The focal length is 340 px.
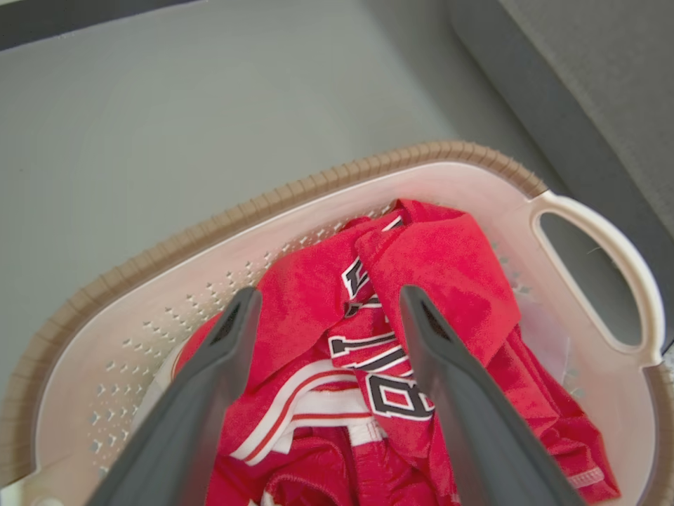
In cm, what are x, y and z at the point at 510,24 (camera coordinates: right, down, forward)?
(16.1, -21.2, 32.4)

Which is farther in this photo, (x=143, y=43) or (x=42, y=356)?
(x=143, y=43)

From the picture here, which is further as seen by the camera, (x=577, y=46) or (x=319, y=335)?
(x=577, y=46)

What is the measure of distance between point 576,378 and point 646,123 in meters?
0.209

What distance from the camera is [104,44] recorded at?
0.334 metres

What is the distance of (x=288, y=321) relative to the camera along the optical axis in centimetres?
18.0

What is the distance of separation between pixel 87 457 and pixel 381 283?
6.80 inches

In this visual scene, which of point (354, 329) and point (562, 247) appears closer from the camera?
point (354, 329)

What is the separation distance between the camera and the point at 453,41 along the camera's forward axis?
0.451 meters

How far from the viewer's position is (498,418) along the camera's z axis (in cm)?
6.1

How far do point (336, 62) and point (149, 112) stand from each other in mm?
215

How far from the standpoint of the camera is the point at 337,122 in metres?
0.375

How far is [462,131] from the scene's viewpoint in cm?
41.0

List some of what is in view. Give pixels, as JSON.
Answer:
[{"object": "loop handle", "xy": [617, 254]}]

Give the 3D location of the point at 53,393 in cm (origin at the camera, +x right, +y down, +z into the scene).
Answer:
(-12.6, 6.2, 13.9)

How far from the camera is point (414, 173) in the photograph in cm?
21.8

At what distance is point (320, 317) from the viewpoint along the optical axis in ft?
0.598

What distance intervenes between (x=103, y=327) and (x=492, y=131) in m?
0.434
